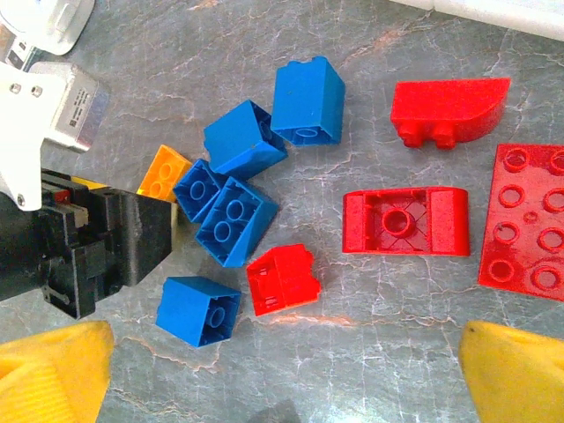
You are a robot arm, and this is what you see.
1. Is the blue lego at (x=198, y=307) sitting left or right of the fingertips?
The answer is left.
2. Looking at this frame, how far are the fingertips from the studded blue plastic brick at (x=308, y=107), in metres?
I'd put it at 0.13 metres.
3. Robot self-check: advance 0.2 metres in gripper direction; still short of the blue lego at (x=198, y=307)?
No.
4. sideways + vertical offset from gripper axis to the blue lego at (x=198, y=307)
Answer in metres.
Move the gripper 0.05 metres to the left and 0.07 metres down.
